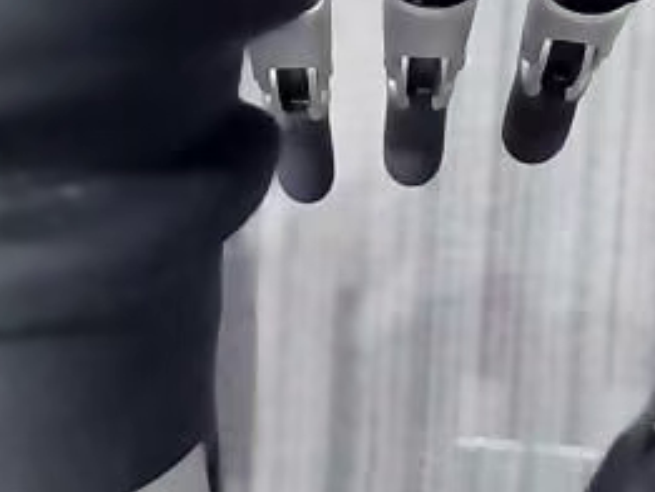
the spot at pixel (397, 66) depth = 17.2 centimetres
the spot at pixel (422, 330) depth = 63.9 centimetres
the spot at pixel (264, 222) depth = 71.1 centimetres
the spot at pixel (322, 8) depth = 13.6 centimetres
the spot at pixel (405, 294) depth = 64.9 centimetres
